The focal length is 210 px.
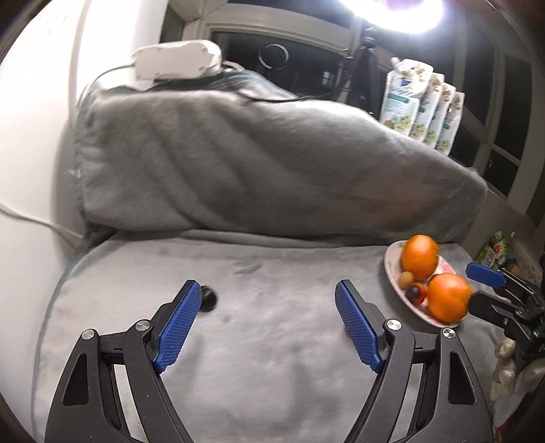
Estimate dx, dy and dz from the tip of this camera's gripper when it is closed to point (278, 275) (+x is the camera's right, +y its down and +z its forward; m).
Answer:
(0.012, 0.026, 0.126)

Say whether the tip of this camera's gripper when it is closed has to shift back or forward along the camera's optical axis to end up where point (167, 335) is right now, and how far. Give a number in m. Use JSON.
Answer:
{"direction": "back", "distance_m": 0.062}

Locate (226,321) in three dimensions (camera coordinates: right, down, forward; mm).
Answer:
(-43, 97, 196)

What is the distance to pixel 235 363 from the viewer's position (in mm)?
162

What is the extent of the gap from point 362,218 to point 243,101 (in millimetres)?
226

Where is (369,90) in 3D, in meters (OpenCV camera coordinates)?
(0.181, -0.245, 0.287)

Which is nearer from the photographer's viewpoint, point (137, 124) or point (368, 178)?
point (137, 124)

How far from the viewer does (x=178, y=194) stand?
0.246 meters

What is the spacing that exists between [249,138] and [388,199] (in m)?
0.215

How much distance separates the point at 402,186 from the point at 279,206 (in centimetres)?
19.0

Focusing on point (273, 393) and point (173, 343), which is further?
point (273, 393)

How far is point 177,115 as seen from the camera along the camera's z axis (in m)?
0.191

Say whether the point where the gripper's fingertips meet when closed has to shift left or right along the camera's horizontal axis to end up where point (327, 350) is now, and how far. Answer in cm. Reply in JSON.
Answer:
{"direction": "right", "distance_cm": 6.1}

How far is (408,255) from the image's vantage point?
266mm

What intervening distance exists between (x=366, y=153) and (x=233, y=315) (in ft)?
0.797

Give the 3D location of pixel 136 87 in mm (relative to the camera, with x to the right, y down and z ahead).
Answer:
(-197, -209, 214)

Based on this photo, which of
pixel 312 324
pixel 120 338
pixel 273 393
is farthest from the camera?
pixel 312 324

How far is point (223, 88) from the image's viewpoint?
0.195m

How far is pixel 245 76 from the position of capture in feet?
0.637

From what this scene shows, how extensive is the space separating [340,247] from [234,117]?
0.805 ft

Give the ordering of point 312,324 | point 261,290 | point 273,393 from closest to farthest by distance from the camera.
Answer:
point 273,393 < point 312,324 < point 261,290

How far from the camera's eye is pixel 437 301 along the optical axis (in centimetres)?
19.1

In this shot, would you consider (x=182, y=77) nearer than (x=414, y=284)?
Yes

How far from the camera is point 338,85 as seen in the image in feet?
0.985

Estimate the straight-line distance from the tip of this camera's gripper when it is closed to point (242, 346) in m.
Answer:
0.096

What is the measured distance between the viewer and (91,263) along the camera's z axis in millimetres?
201

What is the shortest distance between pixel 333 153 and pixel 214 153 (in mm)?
135
